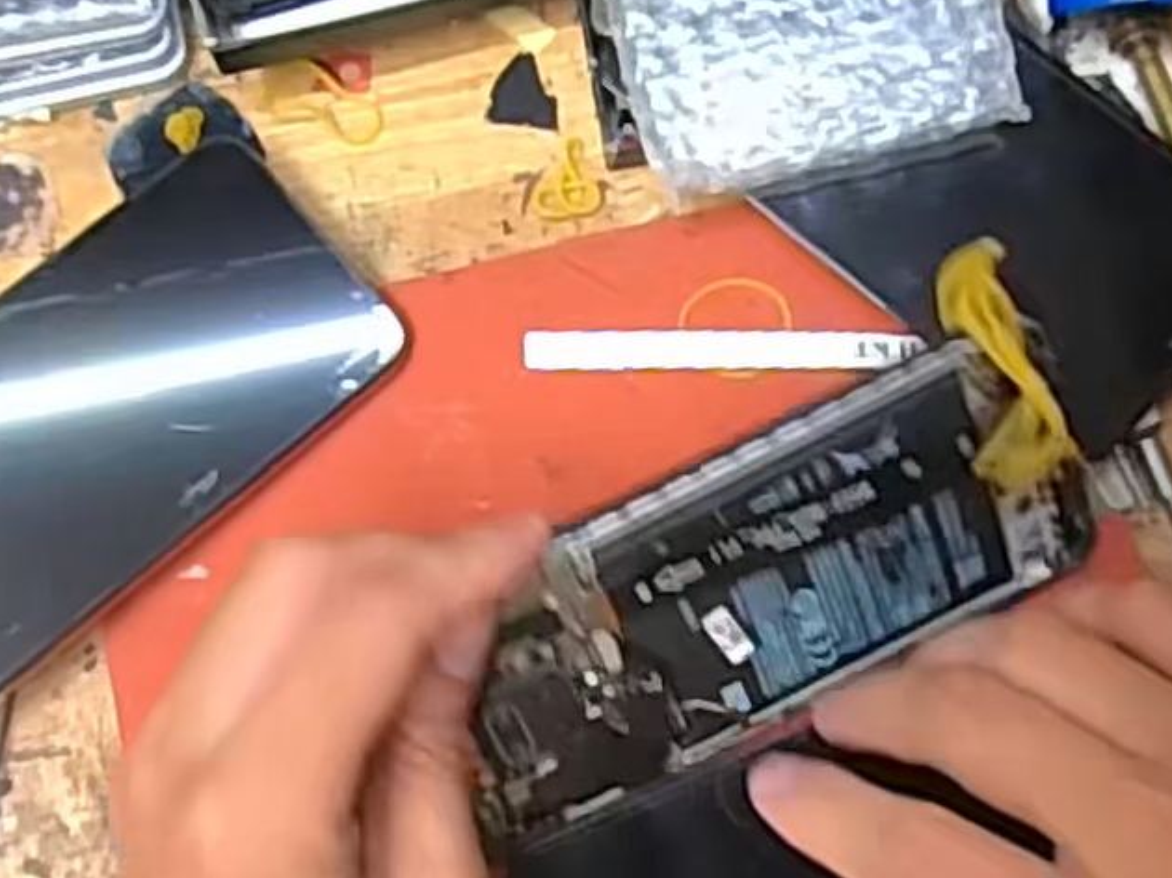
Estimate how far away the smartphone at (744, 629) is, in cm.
30.6
